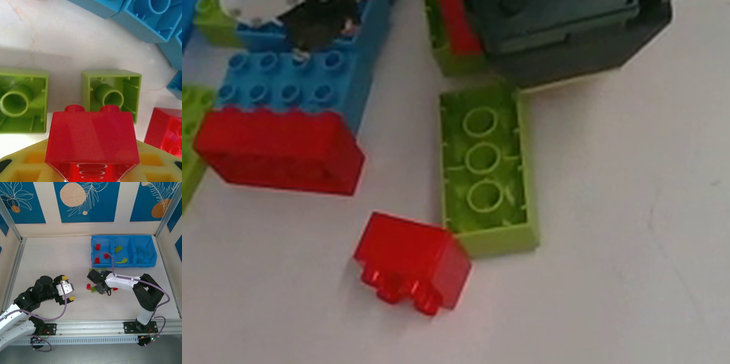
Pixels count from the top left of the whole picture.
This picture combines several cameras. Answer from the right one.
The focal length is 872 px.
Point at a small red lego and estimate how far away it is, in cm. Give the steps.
Position in the image: (412, 261)
Opposite edges: (356, 246), (466, 281)
Span in pixels = sqrt((466 - 356)^2 + (281 - 246)^2) = 115 px
Actual span ≈ 4.2 cm
Depth = focal length * actual span / span in pixels = 872 * 4.2 / 115 = 31.8 cm
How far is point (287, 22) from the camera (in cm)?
26.5
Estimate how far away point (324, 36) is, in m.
0.270
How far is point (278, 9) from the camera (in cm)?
25.7
